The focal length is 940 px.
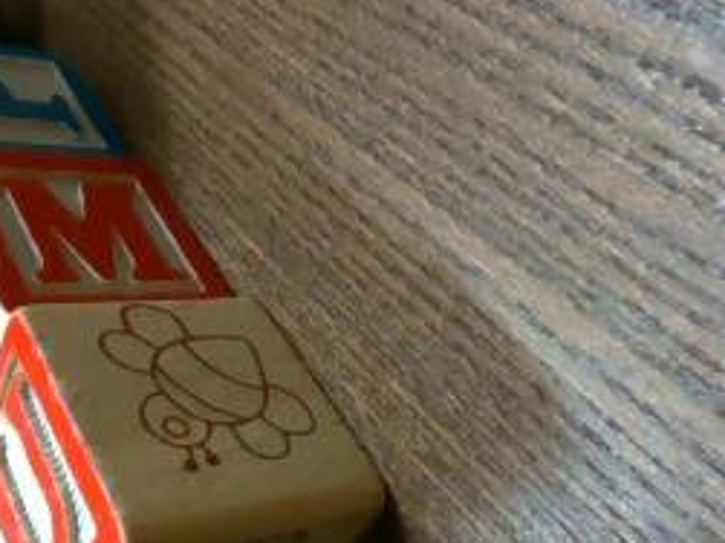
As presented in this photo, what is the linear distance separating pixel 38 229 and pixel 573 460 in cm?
6.1

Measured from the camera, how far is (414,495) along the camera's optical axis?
91mm

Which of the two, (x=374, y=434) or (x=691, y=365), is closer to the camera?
(x=691, y=365)

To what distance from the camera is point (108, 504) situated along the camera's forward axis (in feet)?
0.254

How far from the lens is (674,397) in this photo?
0.240 ft

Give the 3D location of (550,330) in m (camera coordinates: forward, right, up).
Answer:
(0.081, 0.015, -0.005)

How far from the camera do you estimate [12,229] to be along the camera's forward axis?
0.100 metres

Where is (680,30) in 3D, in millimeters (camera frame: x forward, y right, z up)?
(73, 22, 17)

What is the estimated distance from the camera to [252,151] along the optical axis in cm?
10.9

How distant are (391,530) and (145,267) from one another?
0.131ft

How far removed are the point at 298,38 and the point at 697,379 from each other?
2.16 inches

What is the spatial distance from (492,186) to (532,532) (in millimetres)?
30

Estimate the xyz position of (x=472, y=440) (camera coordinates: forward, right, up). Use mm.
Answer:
(87, 10, -15)

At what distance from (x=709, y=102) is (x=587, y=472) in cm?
2.9

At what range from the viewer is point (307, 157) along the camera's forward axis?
10.2 centimetres

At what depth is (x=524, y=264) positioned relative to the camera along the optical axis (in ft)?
0.271

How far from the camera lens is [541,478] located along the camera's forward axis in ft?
0.267

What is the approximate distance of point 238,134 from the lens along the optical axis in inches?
4.37

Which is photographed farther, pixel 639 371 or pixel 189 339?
pixel 189 339

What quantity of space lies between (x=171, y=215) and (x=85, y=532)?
4.7cm

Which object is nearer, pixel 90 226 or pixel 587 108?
pixel 587 108
